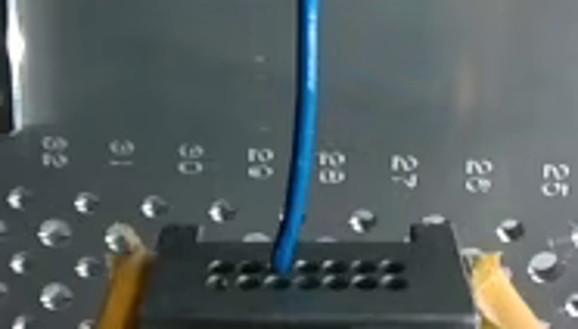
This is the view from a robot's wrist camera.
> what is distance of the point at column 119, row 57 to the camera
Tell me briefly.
Around 25.8 cm.
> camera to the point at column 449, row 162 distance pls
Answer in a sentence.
The depth is 25.3 cm.
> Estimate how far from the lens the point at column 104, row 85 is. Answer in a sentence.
Its depth is about 26.1 cm.
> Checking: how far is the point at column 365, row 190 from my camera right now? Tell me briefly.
25.8 cm, roughly.
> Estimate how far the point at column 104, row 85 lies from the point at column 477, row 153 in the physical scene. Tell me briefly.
Somewhere around 10.4 cm.
